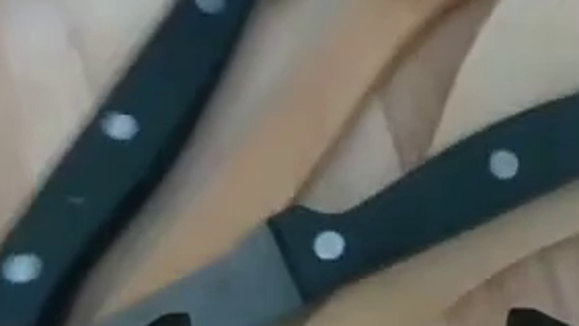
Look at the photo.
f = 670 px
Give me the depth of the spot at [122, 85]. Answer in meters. 0.156
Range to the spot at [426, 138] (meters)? 0.168
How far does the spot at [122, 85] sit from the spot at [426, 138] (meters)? 0.074
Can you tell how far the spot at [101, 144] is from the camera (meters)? 0.151
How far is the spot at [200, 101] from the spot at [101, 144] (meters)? 0.025
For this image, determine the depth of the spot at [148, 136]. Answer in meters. 0.152
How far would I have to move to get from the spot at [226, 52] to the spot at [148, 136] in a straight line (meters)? 0.028
